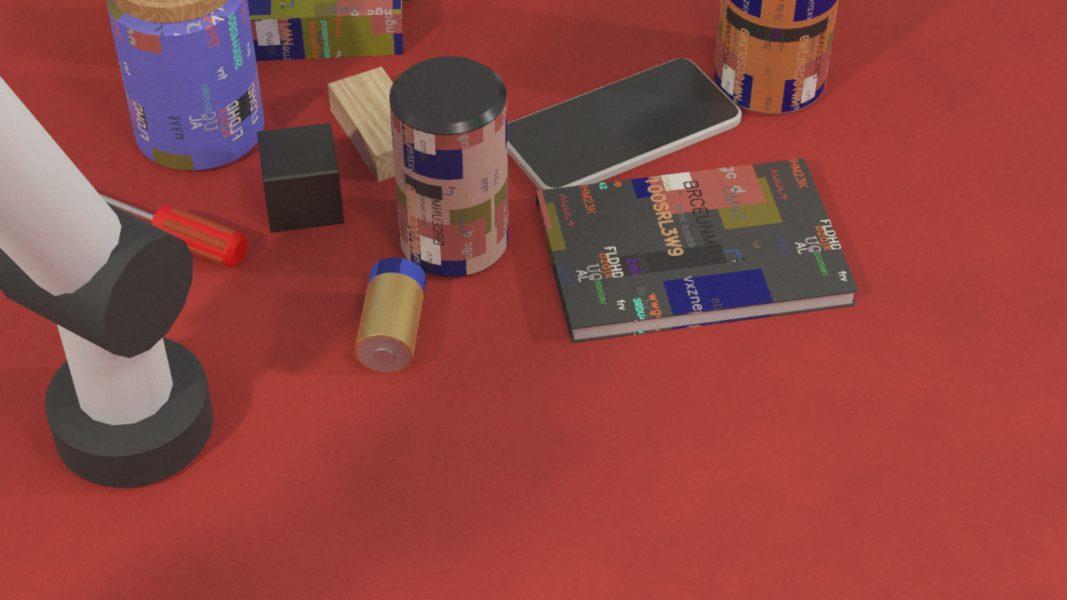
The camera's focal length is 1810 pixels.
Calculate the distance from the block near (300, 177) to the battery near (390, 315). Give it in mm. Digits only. 117
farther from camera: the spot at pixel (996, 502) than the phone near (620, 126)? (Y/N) N.
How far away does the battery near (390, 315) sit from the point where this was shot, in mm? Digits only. 1018
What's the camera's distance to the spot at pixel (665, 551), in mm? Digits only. 949
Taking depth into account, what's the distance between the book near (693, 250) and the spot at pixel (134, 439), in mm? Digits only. 346
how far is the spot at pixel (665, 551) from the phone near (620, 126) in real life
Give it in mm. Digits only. 325
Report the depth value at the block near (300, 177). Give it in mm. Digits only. 1079
